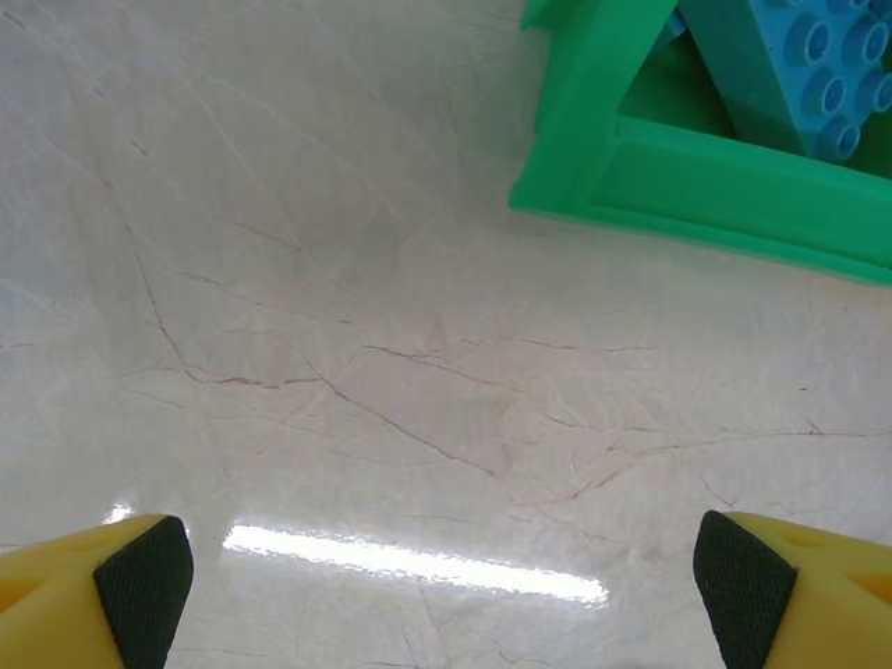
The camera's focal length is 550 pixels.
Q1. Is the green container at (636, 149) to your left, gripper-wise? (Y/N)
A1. N

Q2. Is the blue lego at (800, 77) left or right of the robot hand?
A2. right

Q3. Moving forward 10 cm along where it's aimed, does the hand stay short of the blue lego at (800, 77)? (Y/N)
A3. N

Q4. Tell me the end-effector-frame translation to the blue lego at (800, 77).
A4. right 8.7 cm, then up 7.1 cm, then forward 7.7 cm

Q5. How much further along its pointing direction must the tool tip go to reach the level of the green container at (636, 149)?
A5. about 5.3 cm

